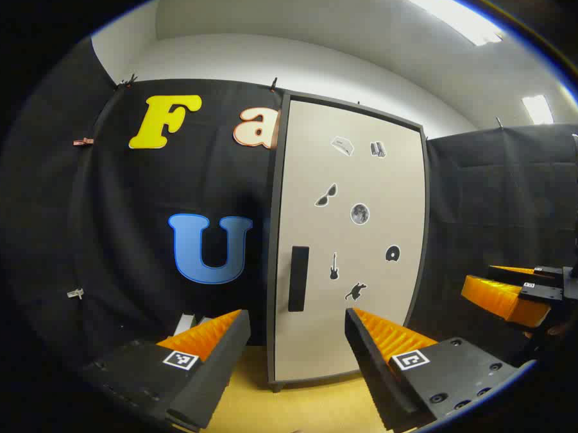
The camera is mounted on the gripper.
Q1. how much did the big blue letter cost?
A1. can't tell from the photo.

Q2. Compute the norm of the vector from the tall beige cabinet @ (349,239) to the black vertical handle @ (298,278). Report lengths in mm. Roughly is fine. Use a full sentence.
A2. The direct distance between the tall beige cabinet @ (349,239) and the black vertical handle @ (298,278) works out to 136 mm.

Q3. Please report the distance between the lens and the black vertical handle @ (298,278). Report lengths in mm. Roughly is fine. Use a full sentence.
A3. The range from the camera to the black vertical handle @ (298,278) is 352 mm.

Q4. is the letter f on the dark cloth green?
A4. no, the letter f is yellow.

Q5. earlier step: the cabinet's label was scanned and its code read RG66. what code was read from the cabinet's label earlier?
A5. RG66

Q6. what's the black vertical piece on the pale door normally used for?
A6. it's a handle, normally used for pulling the door open or shut.

